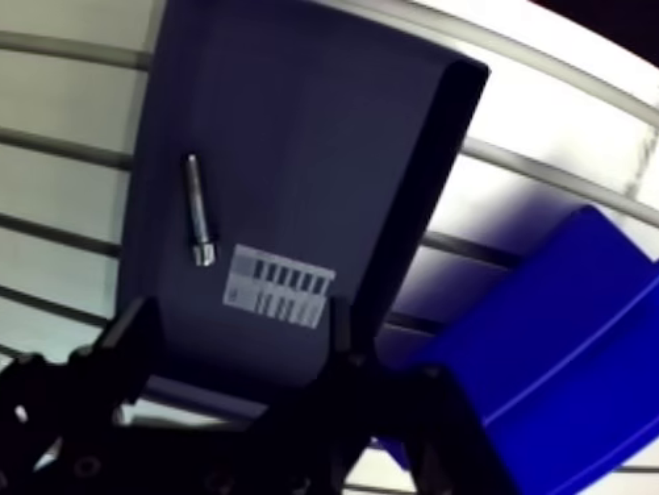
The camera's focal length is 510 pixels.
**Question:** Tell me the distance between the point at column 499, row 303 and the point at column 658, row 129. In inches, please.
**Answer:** 5.0 inches

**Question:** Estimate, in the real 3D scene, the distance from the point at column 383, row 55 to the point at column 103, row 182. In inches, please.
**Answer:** 5.8 inches

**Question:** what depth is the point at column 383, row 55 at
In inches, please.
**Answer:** 7.8 inches

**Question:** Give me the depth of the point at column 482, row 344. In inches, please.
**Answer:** 9.2 inches

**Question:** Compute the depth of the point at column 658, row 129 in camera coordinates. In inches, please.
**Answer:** 8.5 inches

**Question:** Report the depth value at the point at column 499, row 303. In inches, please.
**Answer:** 9.6 inches

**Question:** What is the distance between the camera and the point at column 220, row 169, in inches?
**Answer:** 8.7 inches

